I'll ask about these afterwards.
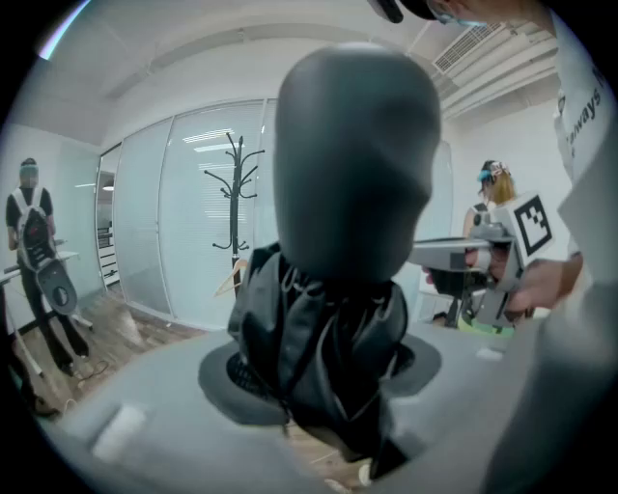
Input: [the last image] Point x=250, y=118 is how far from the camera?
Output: around 1.19 m
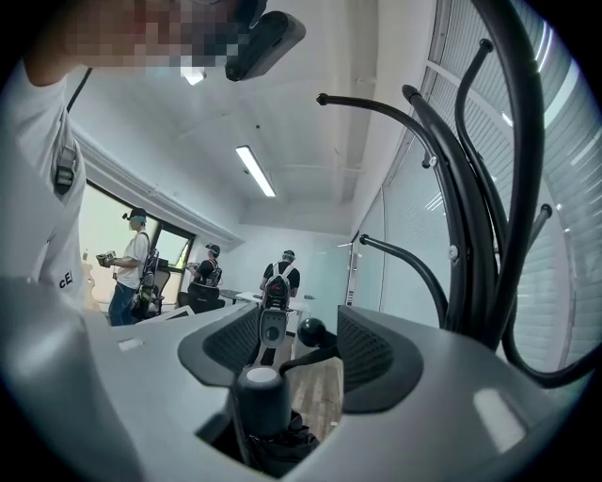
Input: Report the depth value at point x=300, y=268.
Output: around 3.42 m
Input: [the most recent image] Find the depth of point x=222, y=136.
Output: around 2.19 m
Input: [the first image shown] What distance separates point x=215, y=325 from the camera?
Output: around 1.56 m
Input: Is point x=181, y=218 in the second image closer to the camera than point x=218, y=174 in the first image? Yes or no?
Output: no
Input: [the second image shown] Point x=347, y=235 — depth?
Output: around 3.43 m
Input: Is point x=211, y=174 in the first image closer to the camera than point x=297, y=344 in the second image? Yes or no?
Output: yes
